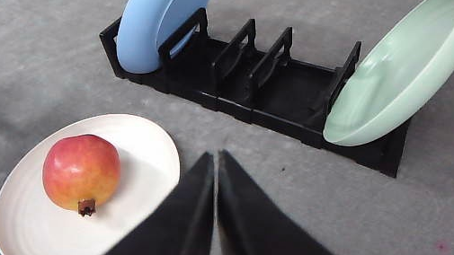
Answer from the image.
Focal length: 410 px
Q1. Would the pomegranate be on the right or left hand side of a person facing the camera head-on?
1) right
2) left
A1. 1

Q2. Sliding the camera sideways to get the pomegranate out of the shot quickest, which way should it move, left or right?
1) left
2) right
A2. 2

